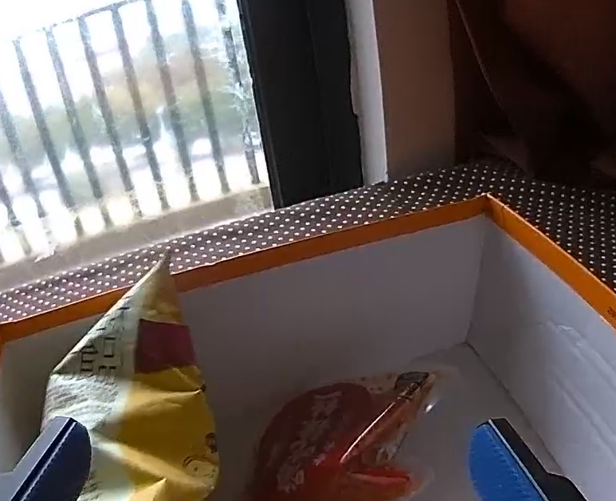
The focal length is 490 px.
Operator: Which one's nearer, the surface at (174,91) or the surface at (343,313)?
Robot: surface at (343,313)
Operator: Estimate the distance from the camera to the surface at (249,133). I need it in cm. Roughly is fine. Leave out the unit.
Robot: 71
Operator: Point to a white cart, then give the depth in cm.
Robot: Not in the image
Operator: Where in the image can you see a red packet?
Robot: (337,449)
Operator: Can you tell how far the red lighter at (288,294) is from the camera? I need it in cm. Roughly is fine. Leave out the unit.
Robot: No red lighter in view
